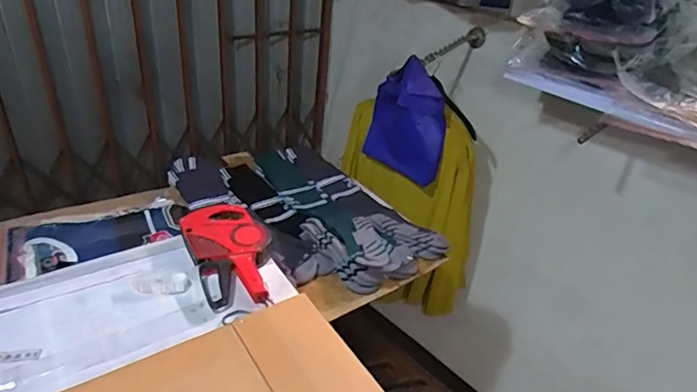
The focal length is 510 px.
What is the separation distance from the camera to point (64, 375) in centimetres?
67.7

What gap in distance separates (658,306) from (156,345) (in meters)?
1.286

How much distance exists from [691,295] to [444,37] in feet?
3.461

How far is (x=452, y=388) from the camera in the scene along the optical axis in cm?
180.5

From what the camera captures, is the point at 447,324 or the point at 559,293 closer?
the point at 559,293

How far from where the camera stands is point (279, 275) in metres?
0.875

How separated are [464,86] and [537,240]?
55.6 centimetres

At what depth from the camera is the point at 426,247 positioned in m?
1.150

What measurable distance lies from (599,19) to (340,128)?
4.172 ft

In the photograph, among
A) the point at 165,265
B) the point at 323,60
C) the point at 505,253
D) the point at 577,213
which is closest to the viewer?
the point at 165,265

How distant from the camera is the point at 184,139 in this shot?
219.5 centimetres

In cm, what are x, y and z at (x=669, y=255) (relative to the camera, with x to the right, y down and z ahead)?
(84.1, 15.7, 133.7)

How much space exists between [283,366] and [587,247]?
1108 mm

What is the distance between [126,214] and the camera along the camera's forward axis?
1.170 m

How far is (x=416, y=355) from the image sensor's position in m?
1.857

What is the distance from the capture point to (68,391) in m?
0.654

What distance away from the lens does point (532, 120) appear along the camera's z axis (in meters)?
1.537

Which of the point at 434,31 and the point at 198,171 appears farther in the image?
the point at 434,31

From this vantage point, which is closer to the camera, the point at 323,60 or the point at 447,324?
the point at 447,324

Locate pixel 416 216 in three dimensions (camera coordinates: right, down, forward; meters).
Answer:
(0.215, 0.065, 1.613)

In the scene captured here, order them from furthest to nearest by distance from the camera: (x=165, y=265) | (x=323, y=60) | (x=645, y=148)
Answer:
(x=323, y=60) > (x=645, y=148) > (x=165, y=265)

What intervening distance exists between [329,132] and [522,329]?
114.2 centimetres

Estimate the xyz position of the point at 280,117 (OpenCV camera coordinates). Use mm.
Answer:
(-318, -367, 2384)
